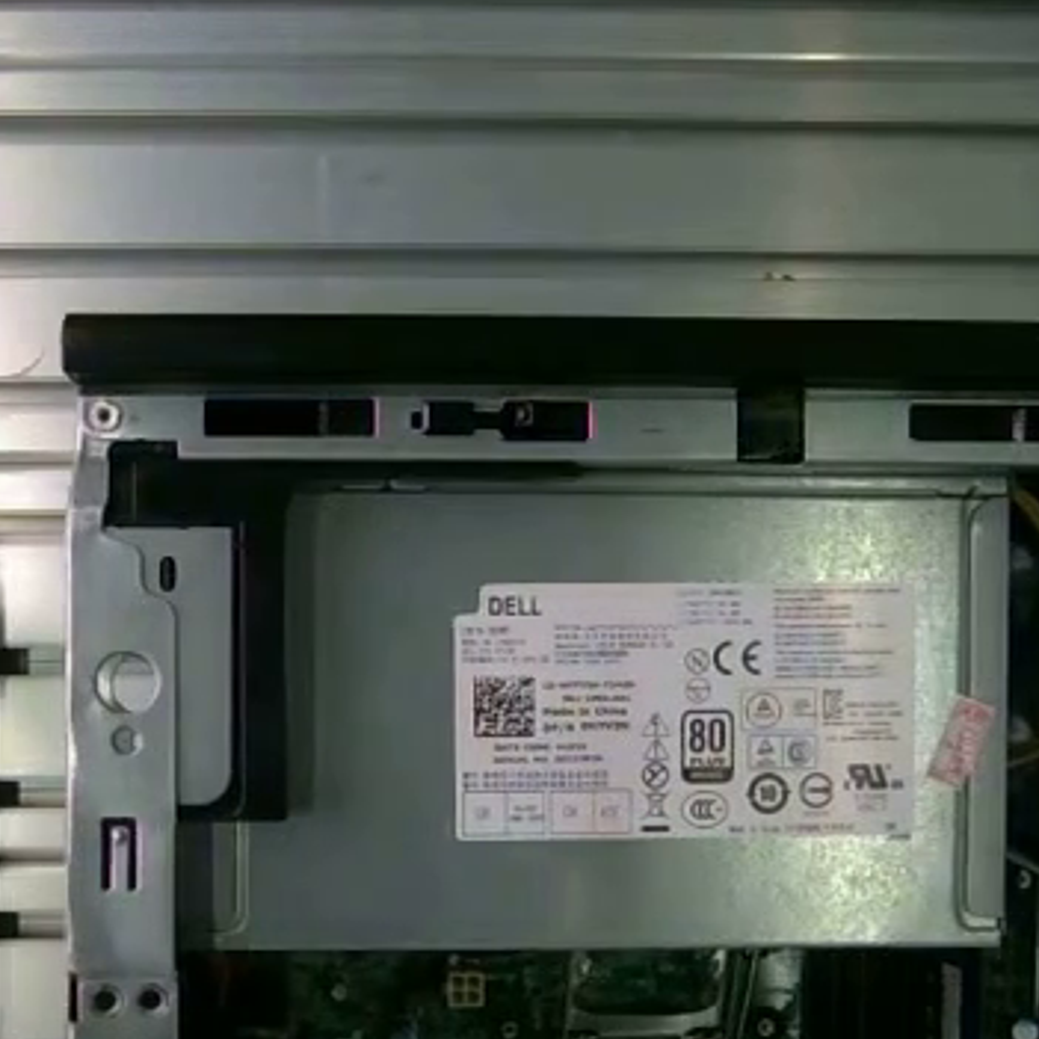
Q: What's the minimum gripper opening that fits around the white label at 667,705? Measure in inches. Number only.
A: 1.7
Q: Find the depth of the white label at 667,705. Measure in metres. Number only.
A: 0.196
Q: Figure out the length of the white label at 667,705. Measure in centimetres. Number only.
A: 7.6
